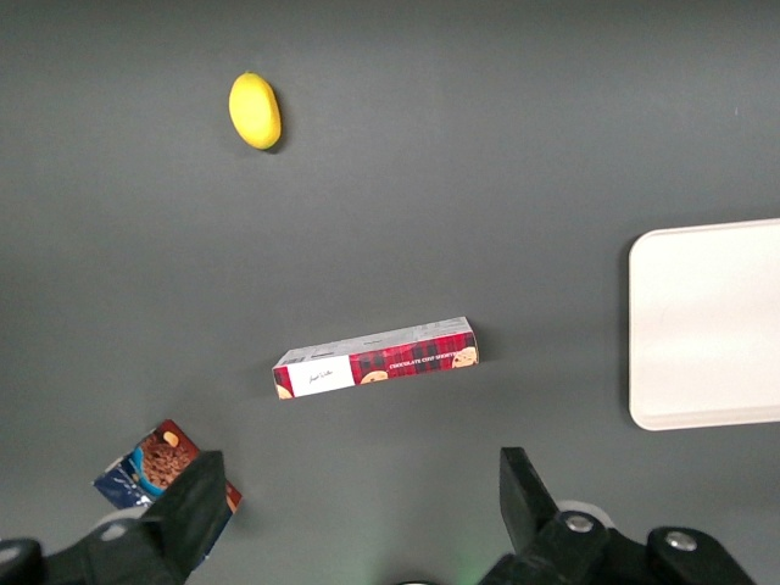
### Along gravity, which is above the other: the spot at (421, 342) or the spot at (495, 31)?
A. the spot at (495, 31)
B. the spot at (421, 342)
B

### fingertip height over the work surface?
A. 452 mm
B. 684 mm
A

